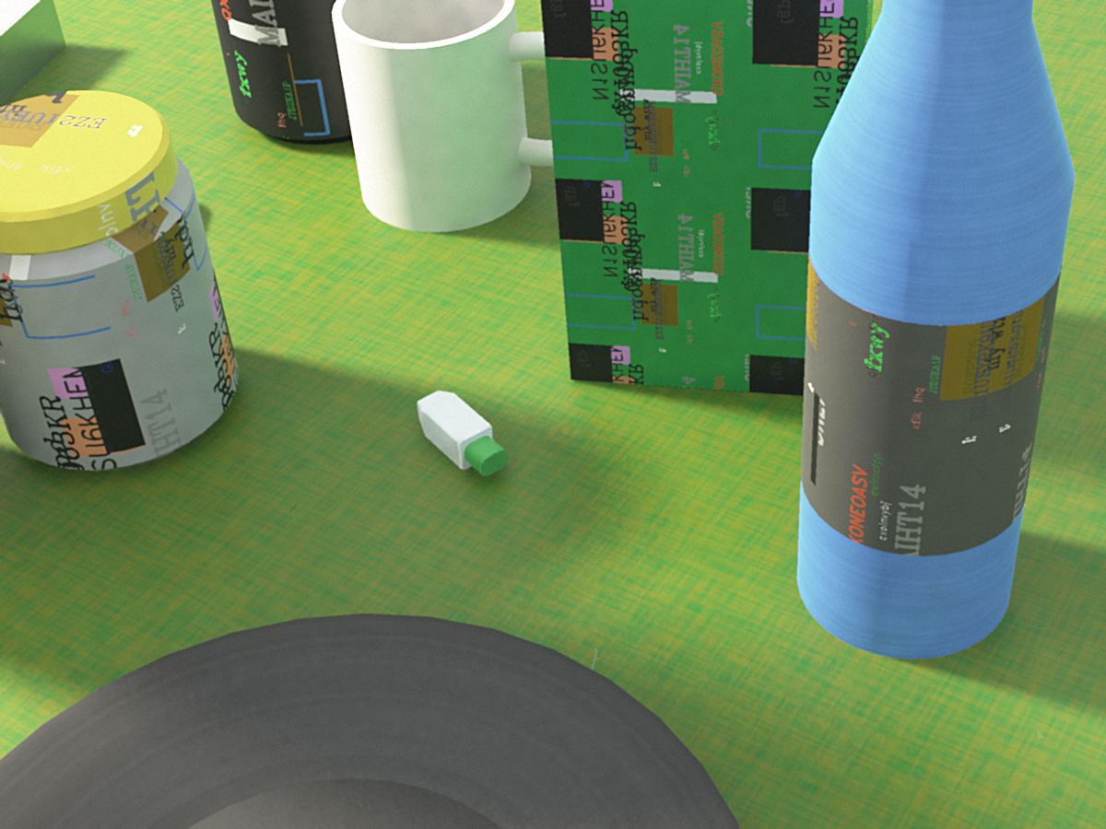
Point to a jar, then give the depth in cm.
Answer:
(104, 286), 49.4 cm

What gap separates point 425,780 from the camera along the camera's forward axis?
17.12 inches

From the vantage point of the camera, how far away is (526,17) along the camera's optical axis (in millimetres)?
761

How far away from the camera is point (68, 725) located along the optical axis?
1.445 ft

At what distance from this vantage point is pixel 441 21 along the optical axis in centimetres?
64.7

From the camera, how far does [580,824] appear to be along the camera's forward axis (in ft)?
1.364

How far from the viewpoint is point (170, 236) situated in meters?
0.504

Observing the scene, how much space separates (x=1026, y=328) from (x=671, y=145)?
0.139 m

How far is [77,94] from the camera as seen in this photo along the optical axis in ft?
1.731

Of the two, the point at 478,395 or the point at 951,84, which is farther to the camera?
the point at 478,395

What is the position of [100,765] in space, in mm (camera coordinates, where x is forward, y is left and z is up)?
(435, 117, -91)

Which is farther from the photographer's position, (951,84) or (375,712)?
(375,712)

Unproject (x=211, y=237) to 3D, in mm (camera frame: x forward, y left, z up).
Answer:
(643, 130, 68)

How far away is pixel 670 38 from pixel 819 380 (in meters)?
0.115

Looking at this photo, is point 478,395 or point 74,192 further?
point 478,395

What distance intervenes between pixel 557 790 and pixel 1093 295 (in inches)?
10.87

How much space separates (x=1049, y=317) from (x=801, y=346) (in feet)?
0.454

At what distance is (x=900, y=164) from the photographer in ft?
1.211
